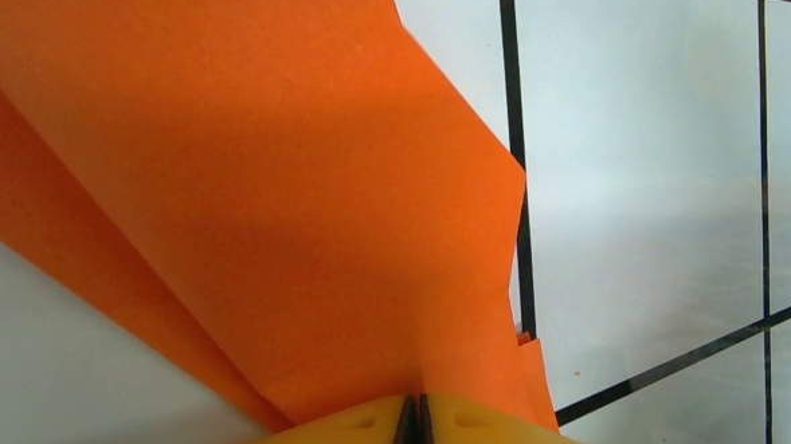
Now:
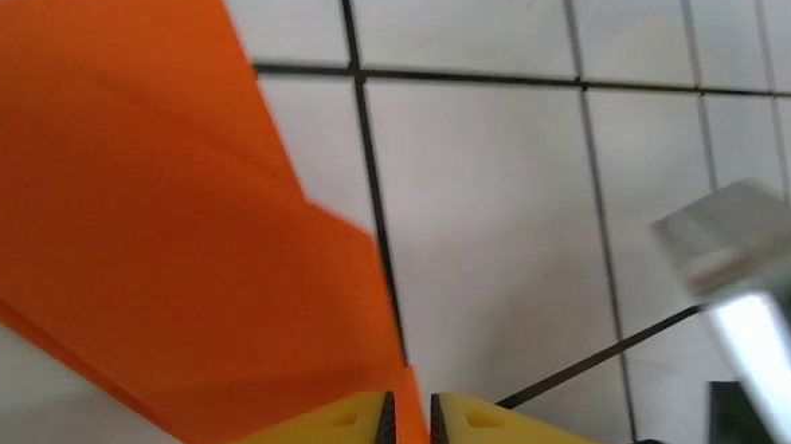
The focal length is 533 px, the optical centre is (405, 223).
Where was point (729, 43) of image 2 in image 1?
out of view
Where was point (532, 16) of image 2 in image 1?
out of view
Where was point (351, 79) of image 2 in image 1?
out of view
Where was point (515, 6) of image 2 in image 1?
out of view
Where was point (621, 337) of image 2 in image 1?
[767, 317]
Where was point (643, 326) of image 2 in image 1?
out of view
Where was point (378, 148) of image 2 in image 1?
[519, 44]
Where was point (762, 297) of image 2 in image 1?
out of view
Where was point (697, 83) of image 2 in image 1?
out of view
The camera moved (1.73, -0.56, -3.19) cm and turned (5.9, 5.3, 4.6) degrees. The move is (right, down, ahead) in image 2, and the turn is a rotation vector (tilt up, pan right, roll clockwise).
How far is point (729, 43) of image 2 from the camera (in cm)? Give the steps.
Match in image 1: out of view, so can't triangulate
Depth ≈ 28.8 cm
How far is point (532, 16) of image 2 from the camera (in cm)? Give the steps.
Match in image 1: out of view, so can't triangulate
Depth ≈ 18.4 cm
